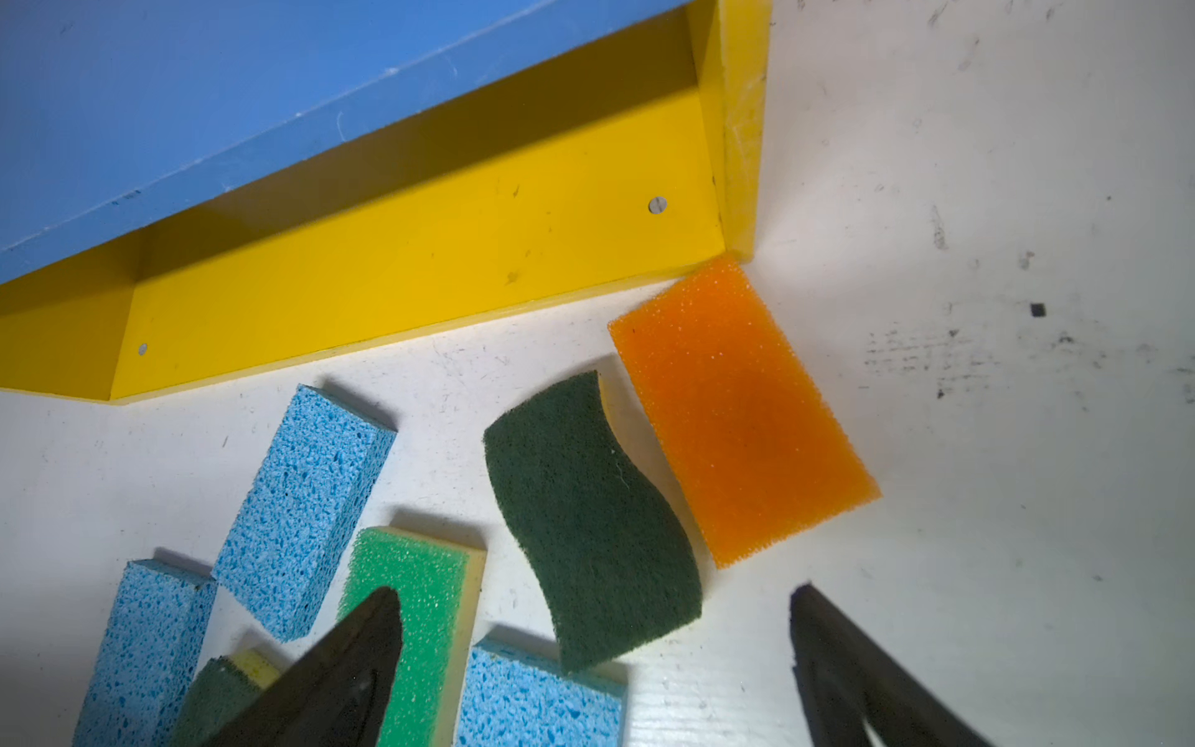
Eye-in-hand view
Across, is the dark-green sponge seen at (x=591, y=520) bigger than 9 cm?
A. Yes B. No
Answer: B
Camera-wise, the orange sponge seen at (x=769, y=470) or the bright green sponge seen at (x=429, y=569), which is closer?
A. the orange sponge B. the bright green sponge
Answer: A
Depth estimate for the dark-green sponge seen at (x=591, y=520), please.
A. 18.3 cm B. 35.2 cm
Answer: A
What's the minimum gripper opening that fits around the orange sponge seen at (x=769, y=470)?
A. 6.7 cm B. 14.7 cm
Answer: A
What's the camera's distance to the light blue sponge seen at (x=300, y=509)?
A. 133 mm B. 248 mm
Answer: B
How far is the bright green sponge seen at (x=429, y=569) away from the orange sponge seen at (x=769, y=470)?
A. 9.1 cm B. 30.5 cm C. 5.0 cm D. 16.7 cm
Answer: D
